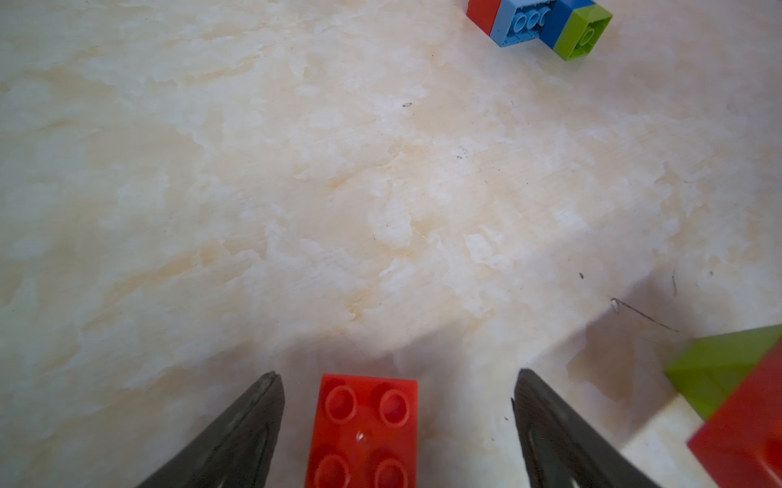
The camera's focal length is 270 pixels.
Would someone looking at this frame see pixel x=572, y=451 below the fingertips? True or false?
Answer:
true
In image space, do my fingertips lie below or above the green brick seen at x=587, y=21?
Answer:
below
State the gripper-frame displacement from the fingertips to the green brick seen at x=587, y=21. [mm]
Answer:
164 right, 134 up and 220 forward
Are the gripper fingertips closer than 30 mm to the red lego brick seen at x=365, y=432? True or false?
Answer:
true
